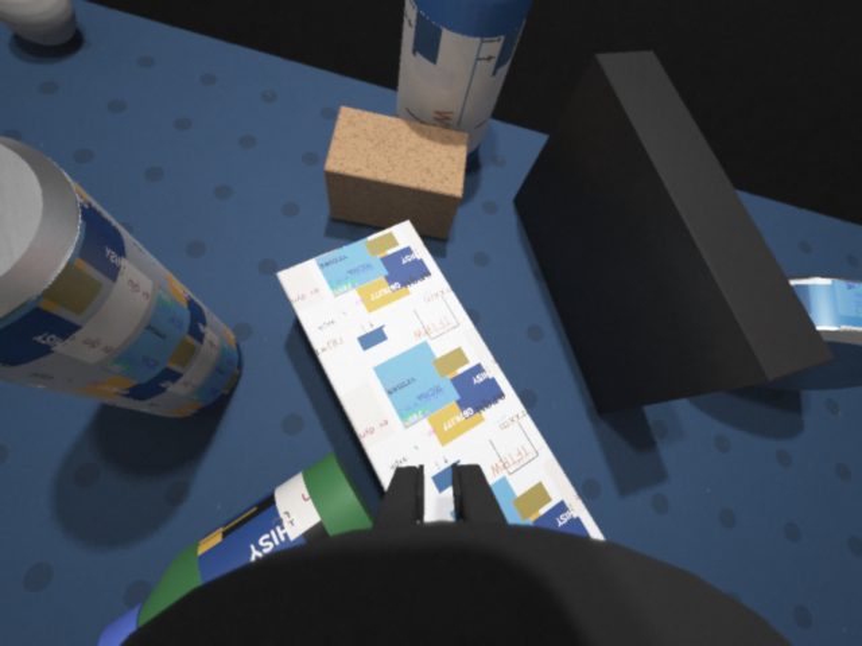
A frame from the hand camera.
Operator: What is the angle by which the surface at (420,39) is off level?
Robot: Roughly 90 degrees.
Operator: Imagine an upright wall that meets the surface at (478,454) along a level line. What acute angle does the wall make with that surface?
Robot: Roughly 90 degrees.
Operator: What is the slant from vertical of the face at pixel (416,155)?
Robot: Roughly 90 degrees.
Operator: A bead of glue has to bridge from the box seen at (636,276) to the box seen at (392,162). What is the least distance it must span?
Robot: Roughly 43 millimeters.
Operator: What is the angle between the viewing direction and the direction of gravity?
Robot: Roughly 21 degrees.
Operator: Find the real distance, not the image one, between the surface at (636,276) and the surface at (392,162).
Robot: Roughly 137 millimeters.
